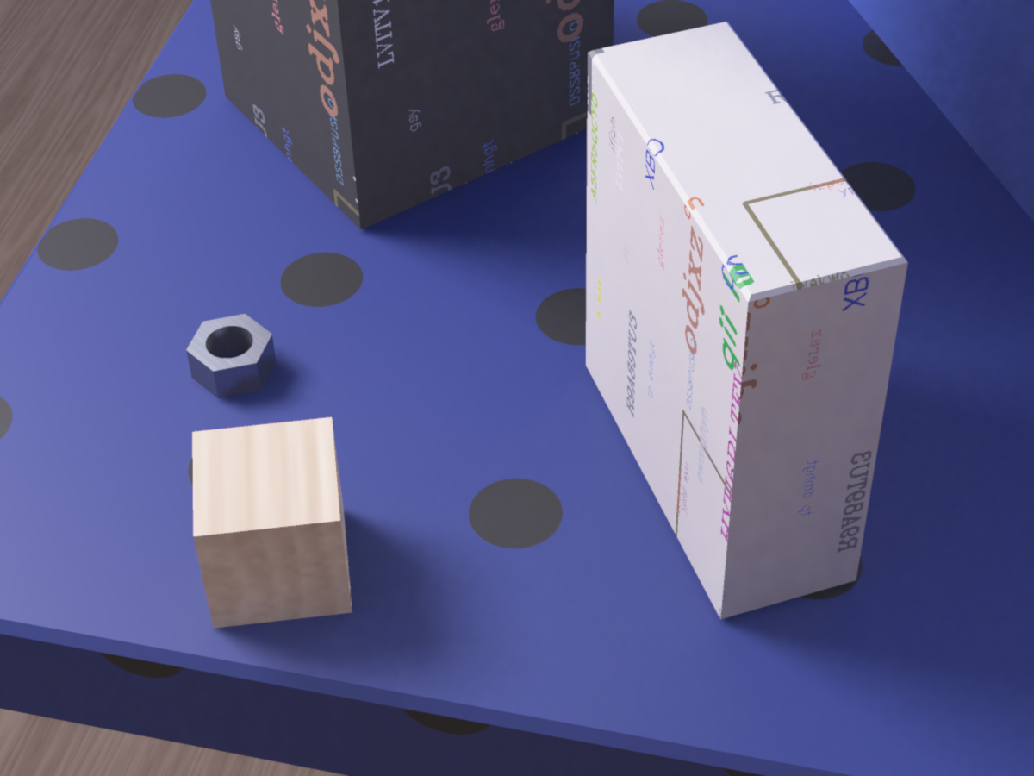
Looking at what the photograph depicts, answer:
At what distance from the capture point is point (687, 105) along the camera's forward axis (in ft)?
1.113

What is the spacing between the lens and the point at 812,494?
13.48 inches

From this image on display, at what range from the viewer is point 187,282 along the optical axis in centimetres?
43.3

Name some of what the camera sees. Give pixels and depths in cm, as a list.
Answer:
- box (735, 314): 31.0 cm

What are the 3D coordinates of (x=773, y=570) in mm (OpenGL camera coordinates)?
(48, -34, -354)

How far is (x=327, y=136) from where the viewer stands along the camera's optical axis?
436mm

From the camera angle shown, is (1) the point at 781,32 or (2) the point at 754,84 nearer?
(2) the point at 754,84

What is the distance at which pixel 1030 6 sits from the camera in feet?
1.378

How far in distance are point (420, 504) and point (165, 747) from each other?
2.991 ft

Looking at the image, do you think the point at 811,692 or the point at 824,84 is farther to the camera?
the point at 824,84

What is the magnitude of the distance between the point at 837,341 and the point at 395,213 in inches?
6.22

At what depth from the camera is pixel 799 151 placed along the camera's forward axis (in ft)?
1.079

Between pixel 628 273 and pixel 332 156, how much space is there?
105mm

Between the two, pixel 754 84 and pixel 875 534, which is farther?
pixel 875 534

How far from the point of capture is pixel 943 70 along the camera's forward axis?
0.467 metres

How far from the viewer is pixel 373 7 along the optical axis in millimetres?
406

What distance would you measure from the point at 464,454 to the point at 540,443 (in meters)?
0.016

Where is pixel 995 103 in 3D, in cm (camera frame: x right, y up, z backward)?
(11.3, 6.7, -44.6)
